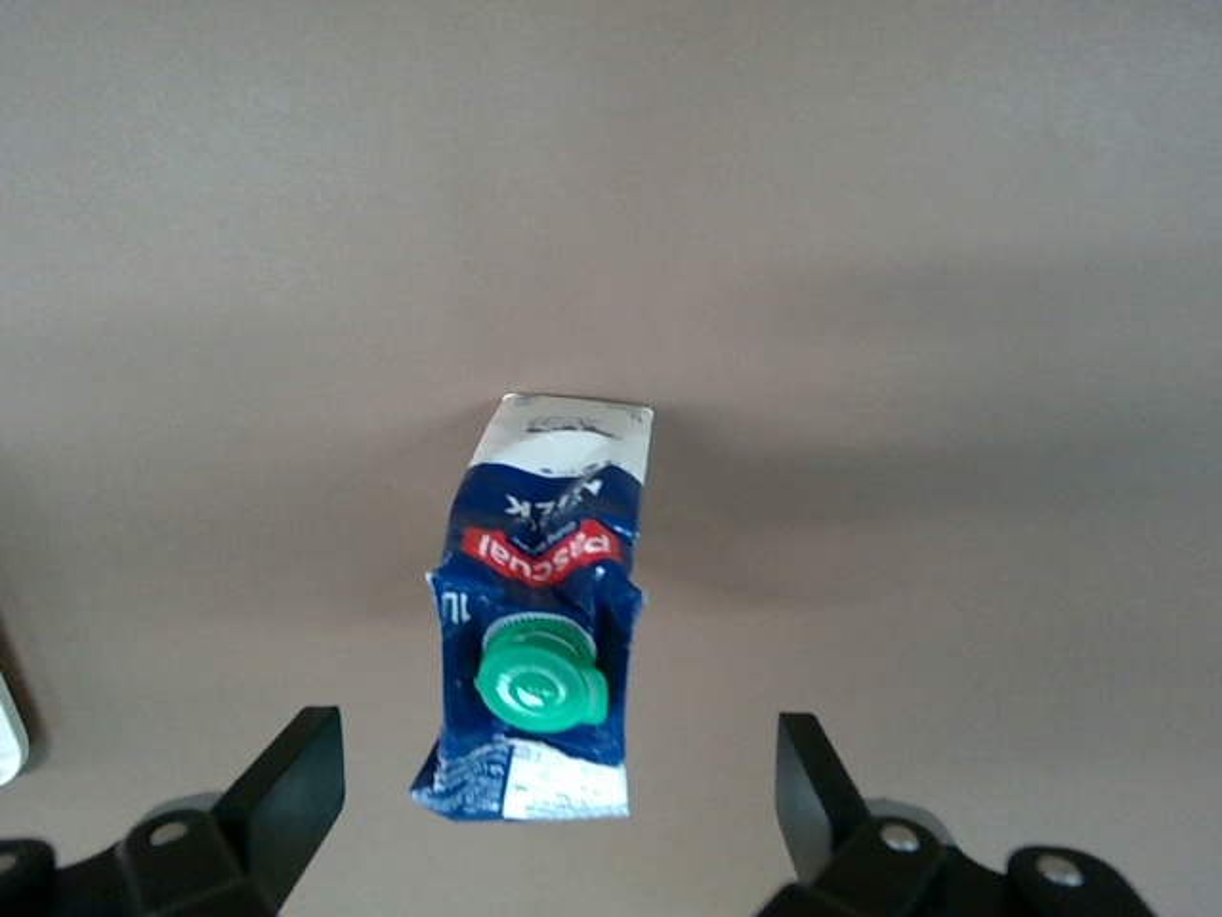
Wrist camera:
depth reading for the milk	19.2 cm.
width of the milk	5.4 cm.
